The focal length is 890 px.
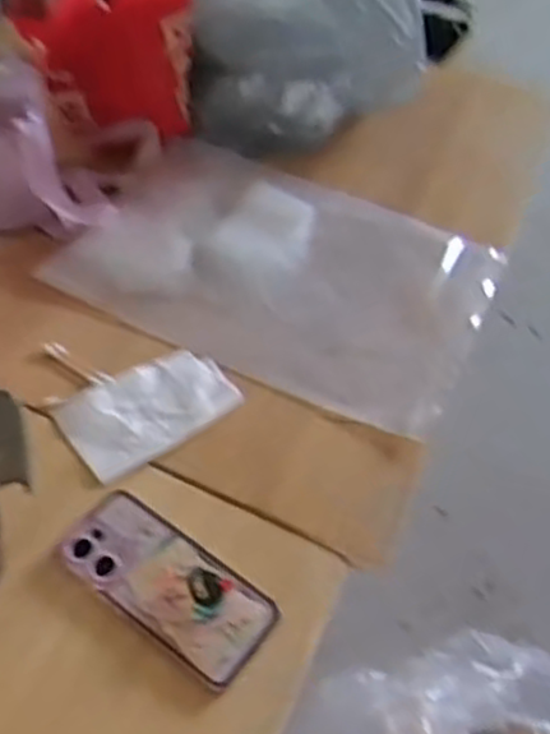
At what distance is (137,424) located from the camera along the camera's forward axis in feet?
2.546

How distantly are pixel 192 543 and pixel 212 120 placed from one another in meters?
0.588

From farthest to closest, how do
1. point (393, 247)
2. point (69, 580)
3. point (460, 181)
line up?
point (460, 181)
point (393, 247)
point (69, 580)

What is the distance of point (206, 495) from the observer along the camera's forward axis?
0.735 m

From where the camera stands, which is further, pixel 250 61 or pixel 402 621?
pixel 402 621

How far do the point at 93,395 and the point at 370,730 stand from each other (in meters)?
0.491

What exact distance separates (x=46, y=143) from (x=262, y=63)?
0.315 m

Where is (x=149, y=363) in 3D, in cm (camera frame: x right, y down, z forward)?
(-11.5, -0.4, 82.2)

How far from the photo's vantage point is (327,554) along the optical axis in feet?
2.341

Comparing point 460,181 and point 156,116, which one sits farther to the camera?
point 460,181

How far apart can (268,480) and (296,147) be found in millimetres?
518

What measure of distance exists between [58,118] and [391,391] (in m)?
0.508

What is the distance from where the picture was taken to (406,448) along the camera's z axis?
788mm

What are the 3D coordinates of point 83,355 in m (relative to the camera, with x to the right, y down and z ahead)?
(-0.177, -0.011, 0.818)

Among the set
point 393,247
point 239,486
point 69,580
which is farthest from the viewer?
point 393,247

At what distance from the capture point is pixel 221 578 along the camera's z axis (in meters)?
0.670

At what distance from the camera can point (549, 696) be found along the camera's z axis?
1.170 meters

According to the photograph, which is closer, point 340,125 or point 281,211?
point 281,211

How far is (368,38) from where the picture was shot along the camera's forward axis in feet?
3.329

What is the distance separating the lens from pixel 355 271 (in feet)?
2.993

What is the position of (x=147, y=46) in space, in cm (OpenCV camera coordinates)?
(-14.2, -35.9, 96.7)

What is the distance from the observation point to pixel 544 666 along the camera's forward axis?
1143mm

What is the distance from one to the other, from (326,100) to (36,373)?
0.492m
